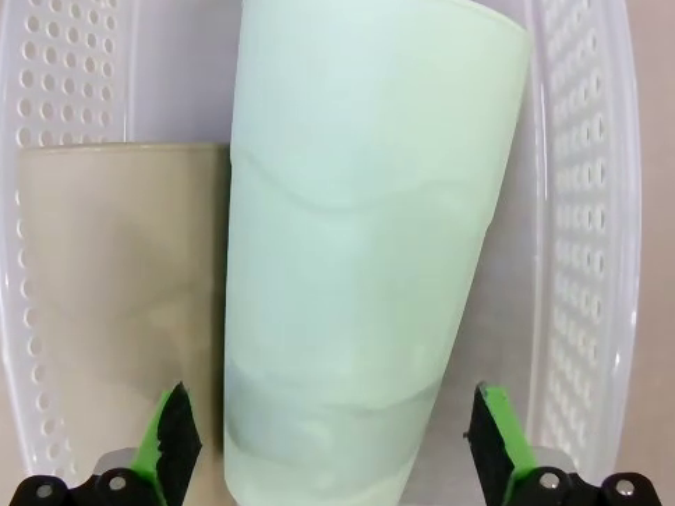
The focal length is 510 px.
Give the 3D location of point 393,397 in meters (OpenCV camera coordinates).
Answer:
(0.016, 0.041, 0.137)

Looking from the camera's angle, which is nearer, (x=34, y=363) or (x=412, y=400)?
(x=412, y=400)

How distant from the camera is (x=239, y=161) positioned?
0.434ft

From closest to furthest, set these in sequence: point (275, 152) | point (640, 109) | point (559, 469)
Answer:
1. point (559, 469)
2. point (275, 152)
3. point (640, 109)

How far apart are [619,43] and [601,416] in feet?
0.296

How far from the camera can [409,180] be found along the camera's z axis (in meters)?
0.115

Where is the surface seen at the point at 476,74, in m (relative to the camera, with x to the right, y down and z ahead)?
(0.032, -0.042, 0.110)

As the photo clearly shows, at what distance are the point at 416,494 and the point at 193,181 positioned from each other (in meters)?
0.159

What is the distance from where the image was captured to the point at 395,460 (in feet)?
0.489

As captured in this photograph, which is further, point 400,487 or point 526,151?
point 526,151

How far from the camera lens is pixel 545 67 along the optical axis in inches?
7.00

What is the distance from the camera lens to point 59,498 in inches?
3.15

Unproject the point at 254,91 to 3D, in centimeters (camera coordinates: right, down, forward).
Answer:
(-2.1, -4.1, 12.2)

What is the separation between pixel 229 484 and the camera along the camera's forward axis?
16.2cm

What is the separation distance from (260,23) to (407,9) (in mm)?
38

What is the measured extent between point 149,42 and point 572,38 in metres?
0.194

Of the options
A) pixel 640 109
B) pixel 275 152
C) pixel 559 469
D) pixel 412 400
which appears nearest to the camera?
pixel 559 469

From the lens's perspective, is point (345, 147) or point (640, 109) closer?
point (345, 147)

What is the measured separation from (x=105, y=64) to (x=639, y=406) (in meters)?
0.280

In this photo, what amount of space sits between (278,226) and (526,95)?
4.64 inches

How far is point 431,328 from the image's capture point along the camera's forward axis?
0.439ft

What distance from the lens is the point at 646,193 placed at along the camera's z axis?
170mm

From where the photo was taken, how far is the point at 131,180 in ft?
0.423
